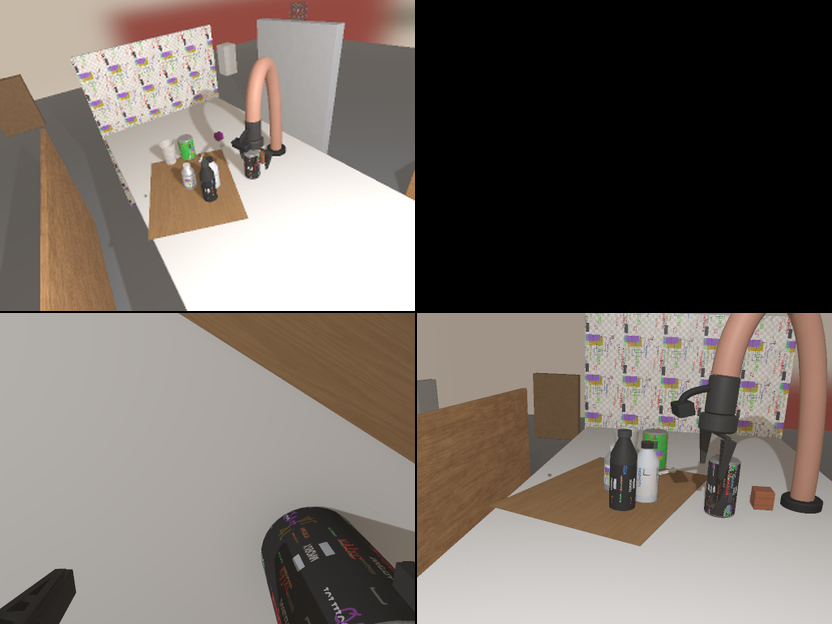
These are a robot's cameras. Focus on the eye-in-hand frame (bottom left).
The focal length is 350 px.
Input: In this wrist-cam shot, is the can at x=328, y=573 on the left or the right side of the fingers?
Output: Right
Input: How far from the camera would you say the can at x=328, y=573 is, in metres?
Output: 0.153 metres
